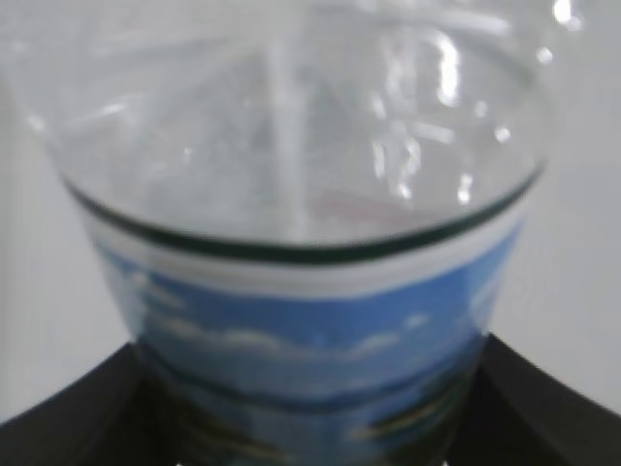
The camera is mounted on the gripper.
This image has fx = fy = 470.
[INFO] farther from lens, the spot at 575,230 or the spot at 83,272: the spot at 83,272
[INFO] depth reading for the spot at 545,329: 32.8 cm
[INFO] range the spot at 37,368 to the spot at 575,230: 40.8 cm
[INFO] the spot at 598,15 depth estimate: 34.0 cm
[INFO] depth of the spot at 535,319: 32.9 cm
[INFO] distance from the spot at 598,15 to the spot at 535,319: 22.0 cm
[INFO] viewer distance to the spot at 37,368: 36.8 cm
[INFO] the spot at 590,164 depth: 32.7 cm
